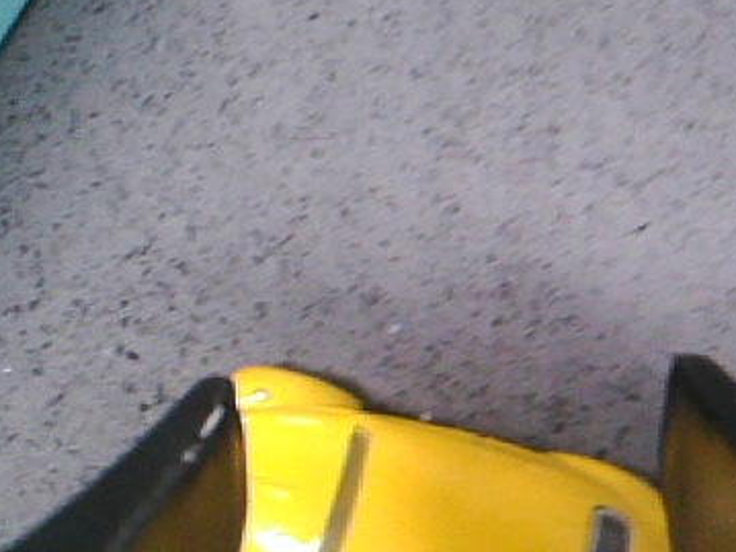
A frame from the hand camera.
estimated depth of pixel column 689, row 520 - 10 cm
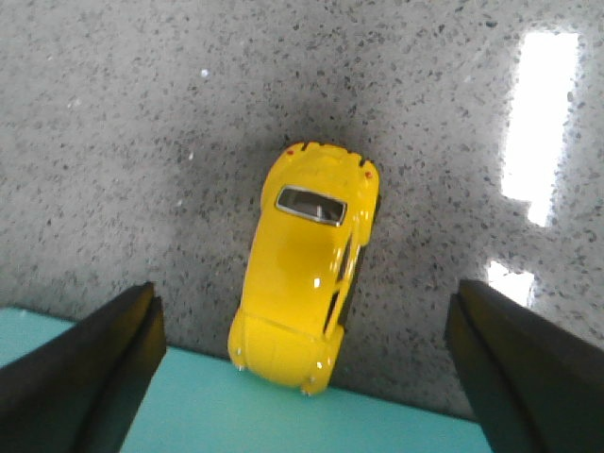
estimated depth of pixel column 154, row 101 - 21 cm
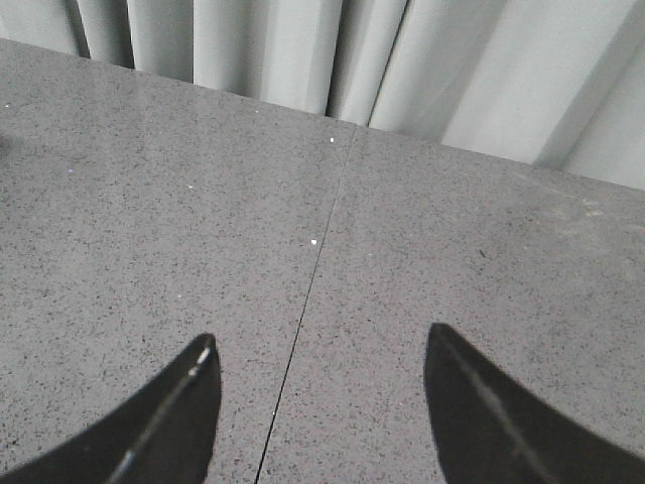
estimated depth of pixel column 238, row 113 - 65 cm
